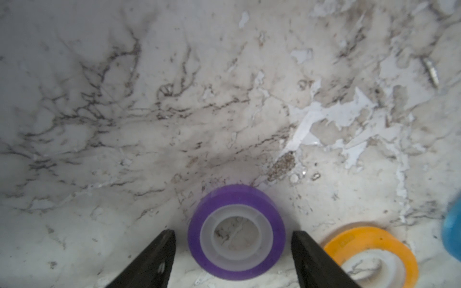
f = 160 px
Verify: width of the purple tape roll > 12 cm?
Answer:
no
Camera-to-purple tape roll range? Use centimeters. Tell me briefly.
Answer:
About 8.4 cm from the camera.
